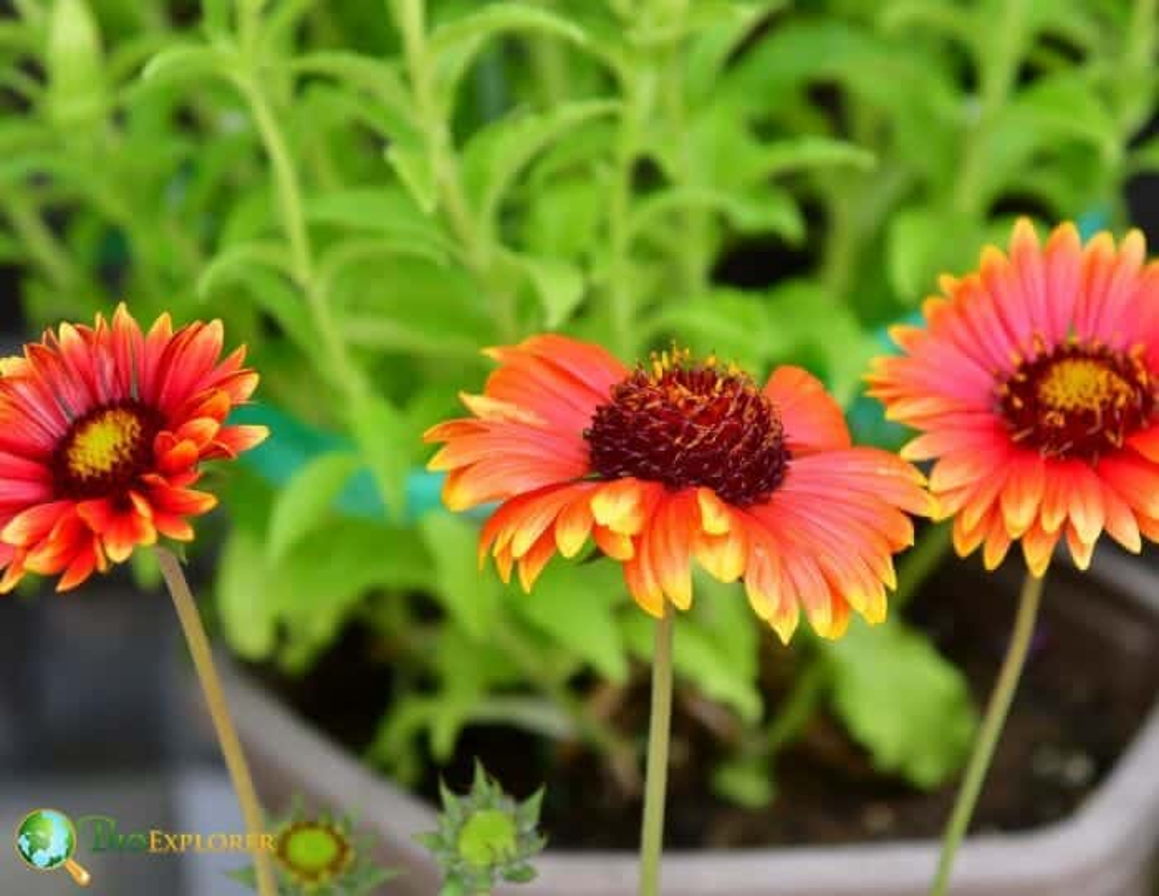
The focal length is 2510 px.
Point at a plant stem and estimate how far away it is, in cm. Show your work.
Position in the image: (989, 729)
Edge pixels: (936, 895), (1038, 580)
Apparent span = √((1038 − 936)² + (895 − 580)²) = 331 px
Physical span ≈ 5.2 cm
Distance = focal length × physical span ÷ apparent span = 2510 × 5.2 ÷ 331 = 39.4 cm
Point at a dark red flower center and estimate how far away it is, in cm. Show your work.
Position in the image: (691, 431)
Edge pixels: (595, 413), (787, 449)
Apparent span = √((787 − 595)² + (449 − 413)²) = 195 px
Physical span ≈ 2.9 cm
Distance = focal length × physical span ÷ apparent span = 2510 × 2.9 ÷ 195 = 37.3 cm
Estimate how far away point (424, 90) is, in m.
0.51
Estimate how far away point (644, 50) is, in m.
0.54
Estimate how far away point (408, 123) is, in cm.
53.7
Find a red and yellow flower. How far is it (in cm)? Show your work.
Position in the image: (679, 479)
Edge pixels: (431, 429), (908, 534)
Apparent span = √((908 − 431)² + (534 − 429)²) = 488 px
Physical span ≈ 7.2 cm
Distance = focal length × physical span ÷ apparent span = 2510 × 7.2 ÷ 488 = 37.0 cm
